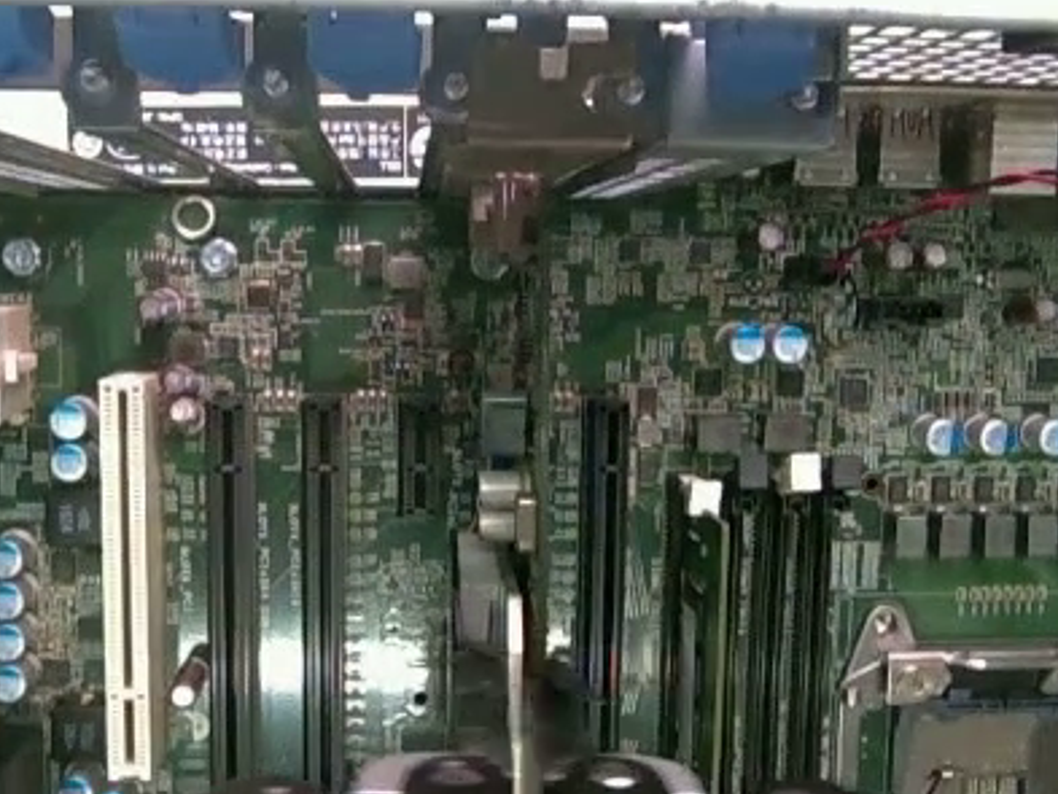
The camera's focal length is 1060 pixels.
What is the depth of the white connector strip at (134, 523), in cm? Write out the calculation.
Physical size: about 8.7 cm
Edge pixels: (130, 372), (142, 781)
Size in the image = sqrt((142 - 130)^2 + (781 - 372)^2) = 409 px
Depth = focal length * physical size / size in the image = 1060 * 8.7 / 409 = 22.5 cm
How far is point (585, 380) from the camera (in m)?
0.236
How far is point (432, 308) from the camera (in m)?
0.233
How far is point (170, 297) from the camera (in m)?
0.227
